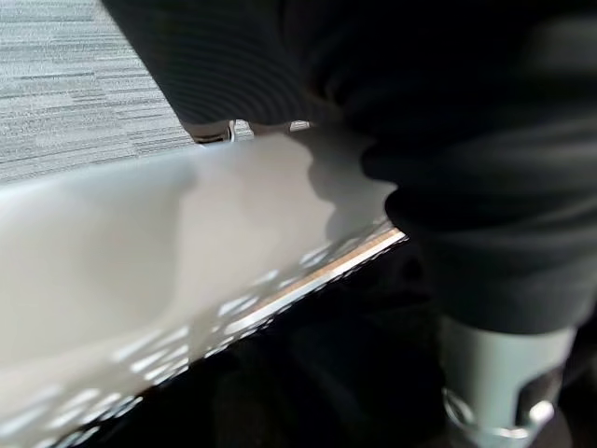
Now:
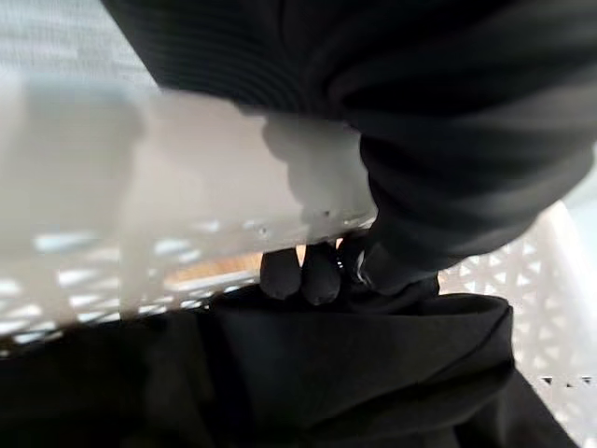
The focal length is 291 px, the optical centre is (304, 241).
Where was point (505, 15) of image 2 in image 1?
on the gripper
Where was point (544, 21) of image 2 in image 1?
on the gripper
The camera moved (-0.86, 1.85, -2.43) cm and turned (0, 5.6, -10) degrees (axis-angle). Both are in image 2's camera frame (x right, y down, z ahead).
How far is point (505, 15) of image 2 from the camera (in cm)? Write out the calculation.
In image 1: it moves with the camera, so can't triangulate
Estimated depth ≈ 3.5 cm
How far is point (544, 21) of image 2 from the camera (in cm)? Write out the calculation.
In image 1: it moves with the camera, so can't triangulate
Estimated depth ≈ 3.5 cm
